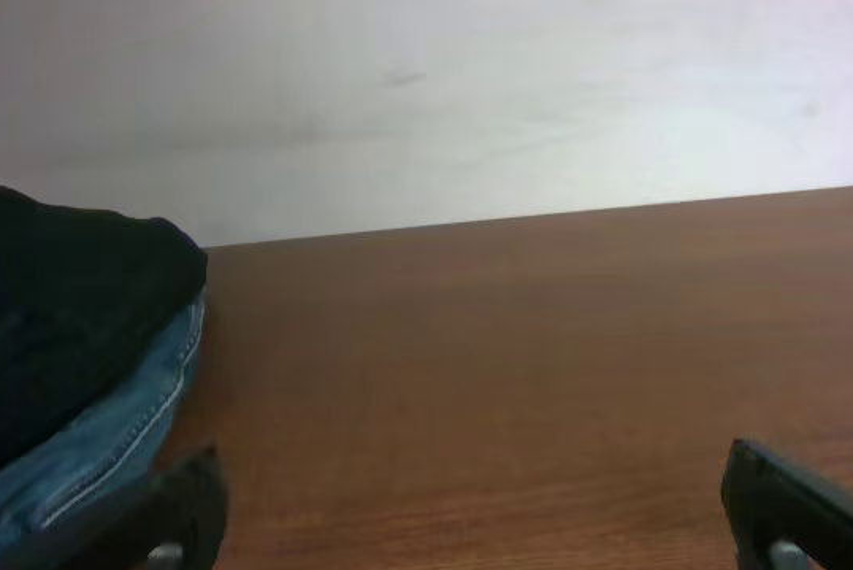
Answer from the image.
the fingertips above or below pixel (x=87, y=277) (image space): below
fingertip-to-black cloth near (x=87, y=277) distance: 346 millimetres
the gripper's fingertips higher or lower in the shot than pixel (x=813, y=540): higher
